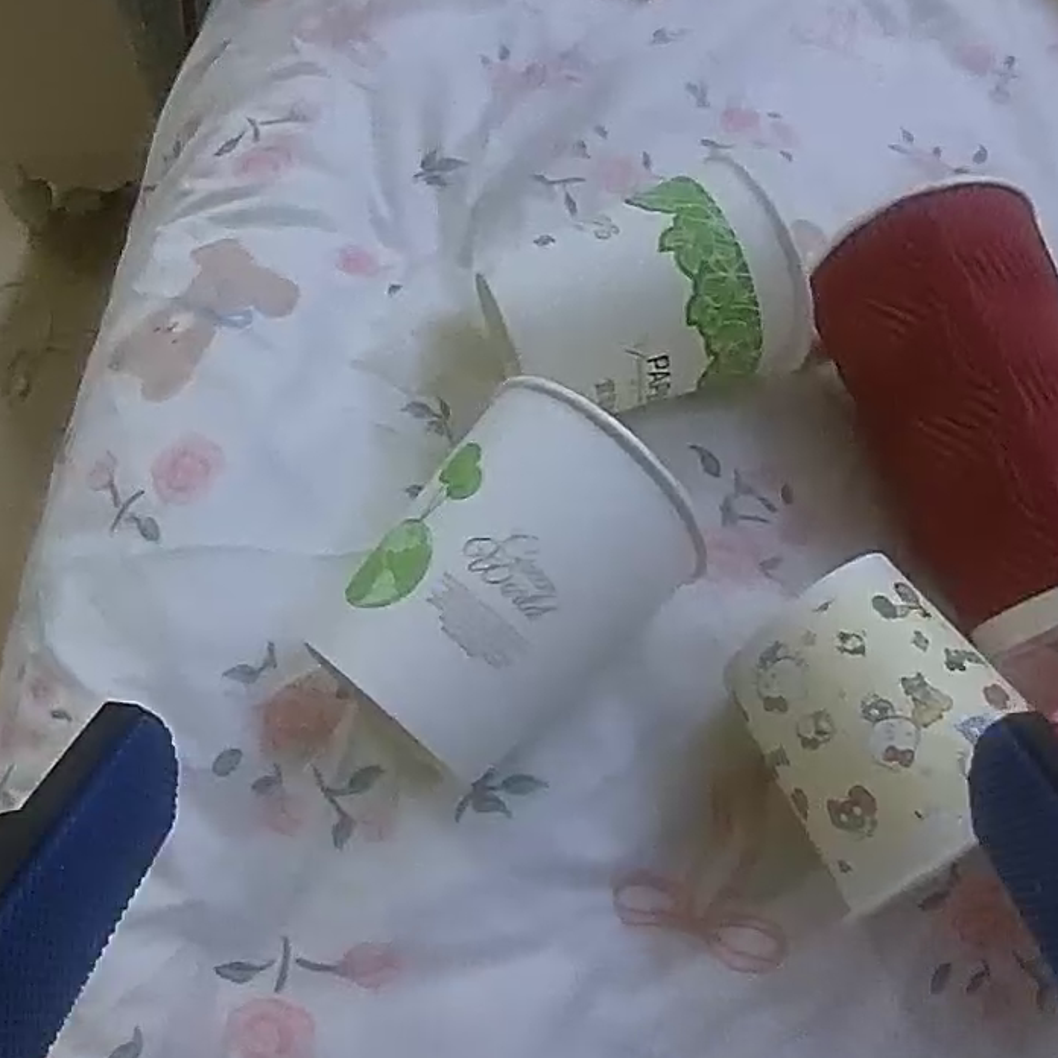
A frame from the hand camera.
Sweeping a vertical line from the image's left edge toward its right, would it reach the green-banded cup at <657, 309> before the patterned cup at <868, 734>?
yes

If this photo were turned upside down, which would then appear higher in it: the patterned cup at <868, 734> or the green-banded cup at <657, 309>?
the patterned cup

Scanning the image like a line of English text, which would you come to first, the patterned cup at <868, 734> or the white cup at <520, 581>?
the white cup

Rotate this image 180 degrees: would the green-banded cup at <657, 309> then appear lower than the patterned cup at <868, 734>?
yes

